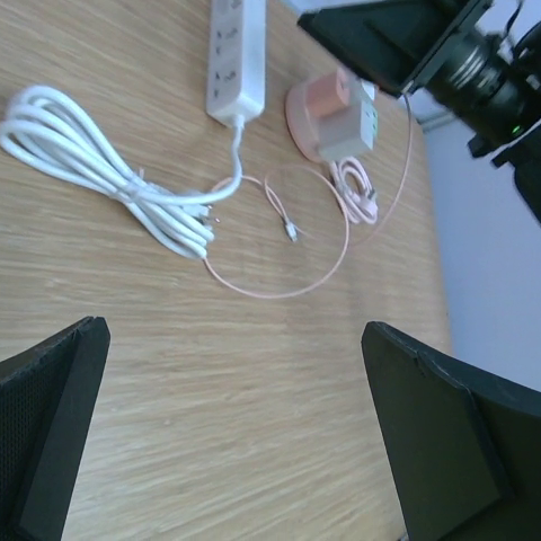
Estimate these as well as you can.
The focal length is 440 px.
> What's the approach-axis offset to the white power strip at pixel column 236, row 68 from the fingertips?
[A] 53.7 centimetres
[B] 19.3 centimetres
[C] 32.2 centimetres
C
